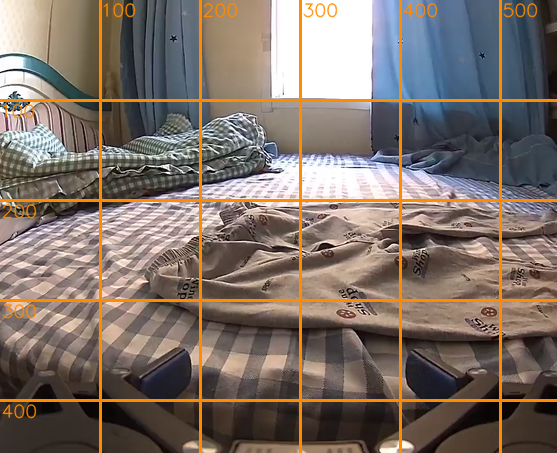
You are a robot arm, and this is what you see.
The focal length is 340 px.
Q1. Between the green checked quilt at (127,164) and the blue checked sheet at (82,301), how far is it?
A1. 57.6 centimeters.

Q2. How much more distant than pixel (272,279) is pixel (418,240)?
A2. 13.7 centimeters.

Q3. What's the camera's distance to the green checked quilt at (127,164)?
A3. 81.5 centimeters.

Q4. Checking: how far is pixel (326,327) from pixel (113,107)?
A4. 175.9 centimeters.

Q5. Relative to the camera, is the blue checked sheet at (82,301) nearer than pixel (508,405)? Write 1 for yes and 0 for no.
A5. 0

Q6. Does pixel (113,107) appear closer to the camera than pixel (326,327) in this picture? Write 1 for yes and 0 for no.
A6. 0

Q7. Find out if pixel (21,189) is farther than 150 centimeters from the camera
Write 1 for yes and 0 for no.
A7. 0

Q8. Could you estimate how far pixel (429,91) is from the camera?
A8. 140.6 centimeters.

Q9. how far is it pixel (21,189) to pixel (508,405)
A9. 92.7 centimeters.

